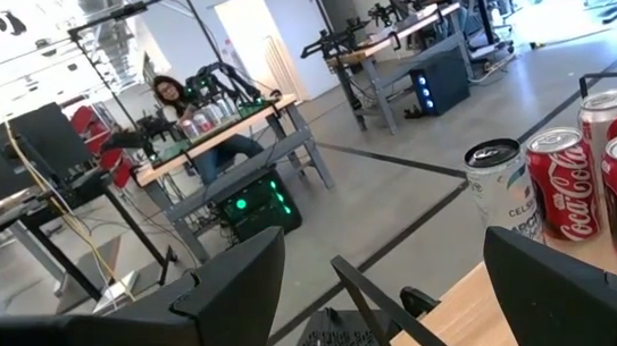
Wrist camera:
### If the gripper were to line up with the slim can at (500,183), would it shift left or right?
right

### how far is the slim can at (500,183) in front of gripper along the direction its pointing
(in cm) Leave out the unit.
23.2

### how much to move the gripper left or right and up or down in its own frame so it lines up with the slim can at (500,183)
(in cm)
13.2 to the right / 6.8 down

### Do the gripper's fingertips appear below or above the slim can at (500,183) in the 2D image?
below

